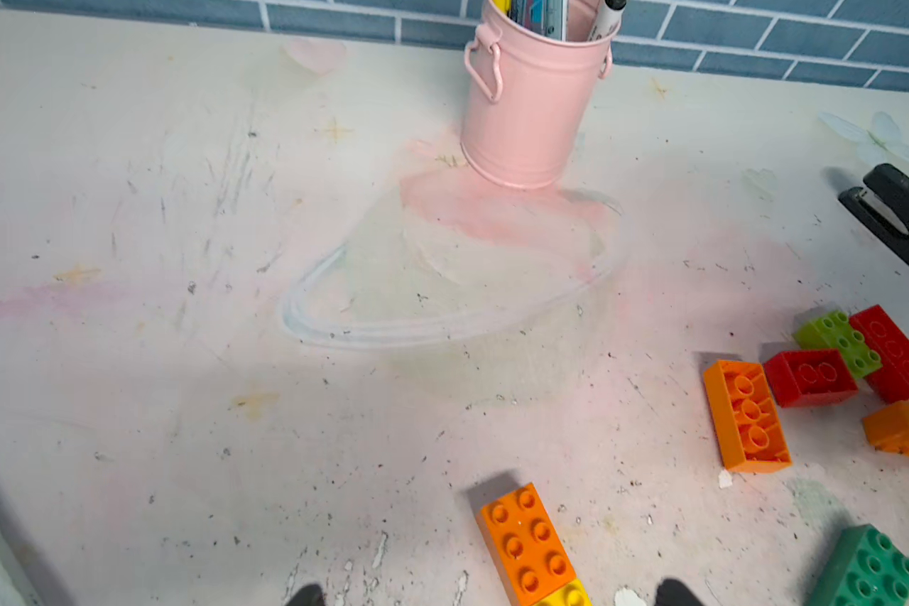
<question>For a loop over y counting up from 0 in top-left-origin pixel coordinates, which is reached first, the orange brick near (x=531, y=560) or the pink cup?</question>
<answer>the pink cup</answer>
<question>Moving your eyes upward from the bottom of the picture, which do you hit first: the orange brick near (x=531, y=560) or the pink cup?</question>
<answer>the orange brick</answer>
